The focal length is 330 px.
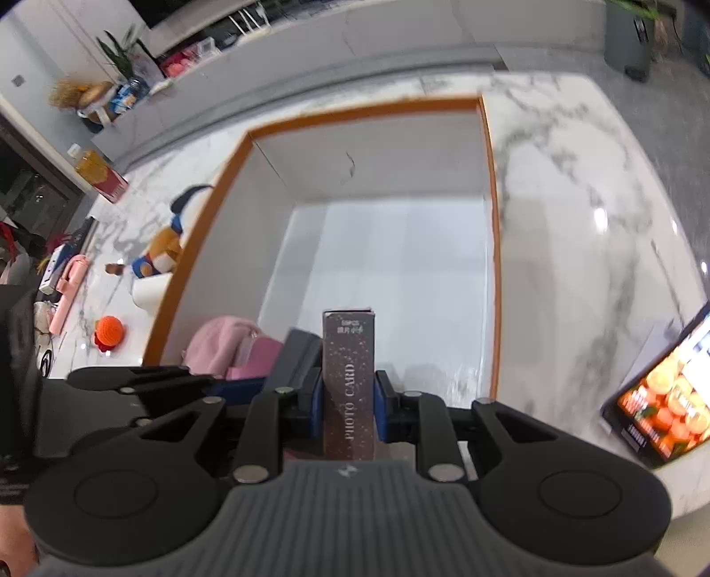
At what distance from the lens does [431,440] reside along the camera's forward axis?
0.229ft

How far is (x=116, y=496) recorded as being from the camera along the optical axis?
0.132ft

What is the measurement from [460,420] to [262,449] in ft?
0.18

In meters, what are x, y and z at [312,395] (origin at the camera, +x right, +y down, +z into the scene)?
(-0.015, 0.029, 0.103)

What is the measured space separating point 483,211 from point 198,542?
316 millimetres

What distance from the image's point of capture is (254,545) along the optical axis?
0.04 metres

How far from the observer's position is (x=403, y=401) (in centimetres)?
10.1

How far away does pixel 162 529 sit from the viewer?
0.120 feet

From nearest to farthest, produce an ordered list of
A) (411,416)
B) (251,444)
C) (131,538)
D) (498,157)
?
(131,538) < (251,444) < (411,416) < (498,157)

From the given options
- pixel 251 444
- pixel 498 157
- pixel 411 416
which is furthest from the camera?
pixel 498 157

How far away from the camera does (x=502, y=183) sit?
0.29m

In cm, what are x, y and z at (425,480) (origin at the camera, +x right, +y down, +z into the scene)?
(1.2, 3.3, 5.4)

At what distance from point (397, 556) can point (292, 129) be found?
1.057 feet

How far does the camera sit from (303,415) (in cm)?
9.2

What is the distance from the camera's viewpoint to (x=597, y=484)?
0.04m

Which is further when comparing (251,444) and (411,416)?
(411,416)

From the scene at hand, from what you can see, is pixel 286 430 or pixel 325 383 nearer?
pixel 286 430

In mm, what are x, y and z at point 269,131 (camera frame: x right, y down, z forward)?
(-87, -169, 279)

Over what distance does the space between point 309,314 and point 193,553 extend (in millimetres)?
266

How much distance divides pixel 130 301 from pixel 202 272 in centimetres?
31.0

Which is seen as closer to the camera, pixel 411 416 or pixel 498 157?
pixel 411 416

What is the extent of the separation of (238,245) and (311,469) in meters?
0.27

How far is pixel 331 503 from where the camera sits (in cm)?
4.9
